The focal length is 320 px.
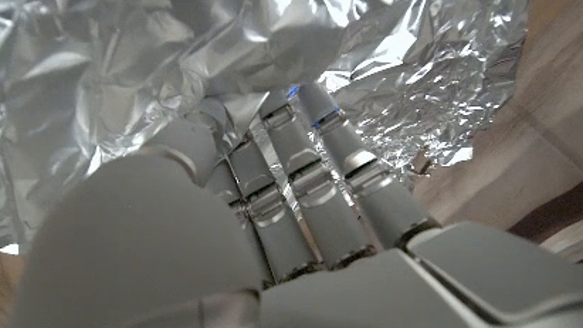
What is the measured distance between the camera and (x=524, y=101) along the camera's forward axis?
44.1 cm

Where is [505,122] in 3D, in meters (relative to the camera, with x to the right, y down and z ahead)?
(0.275, -0.047, 0.461)

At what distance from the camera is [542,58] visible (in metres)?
0.420

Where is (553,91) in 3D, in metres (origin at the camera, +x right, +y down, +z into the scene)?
(0.297, -0.074, 0.417)

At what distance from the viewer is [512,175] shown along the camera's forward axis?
0.467 metres

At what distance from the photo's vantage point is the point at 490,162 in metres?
0.485

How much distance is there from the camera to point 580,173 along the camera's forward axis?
41.2cm

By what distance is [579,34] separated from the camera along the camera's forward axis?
394 millimetres

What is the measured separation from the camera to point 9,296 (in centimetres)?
20.1

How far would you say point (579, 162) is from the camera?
16.19 inches

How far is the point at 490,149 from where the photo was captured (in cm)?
48.2
